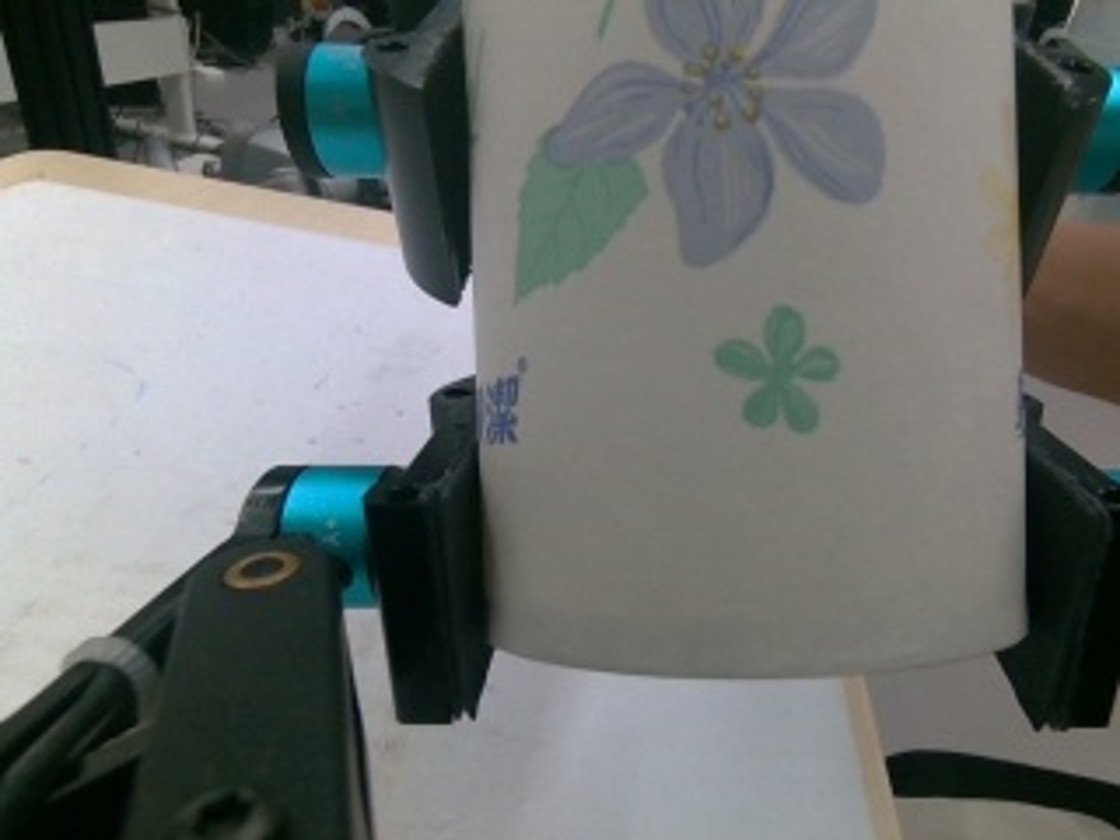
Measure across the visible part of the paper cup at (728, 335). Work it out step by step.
True span ≈ 5.8 cm
Endpoints: (477, 343), (1019, 327)
Apparent span = √((1019 − 477)² + (343 − 327)²) = 542 px
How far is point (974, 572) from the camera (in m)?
0.07
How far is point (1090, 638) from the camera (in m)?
0.07
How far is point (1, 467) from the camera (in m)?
0.28
